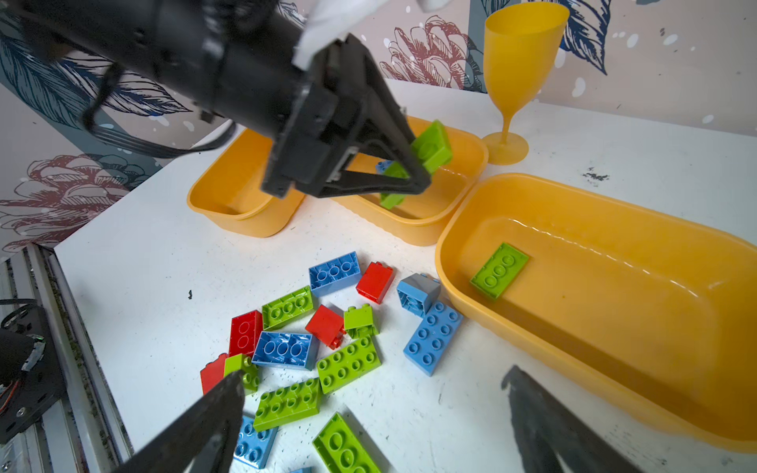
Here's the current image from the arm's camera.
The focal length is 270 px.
If a bug swapped left and right in a detector, which object would it wrongly call the left one, the small red lego near (245, 324) or the small green brick near (506, 263)?
A) the small green brick
B) the small red lego
A
Suppose the small red lego near (245, 324) and a cup placed at the exact middle of the image trade positions. Which way does the small red lego near (245, 324) travel, left or right?
A) left
B) right
B
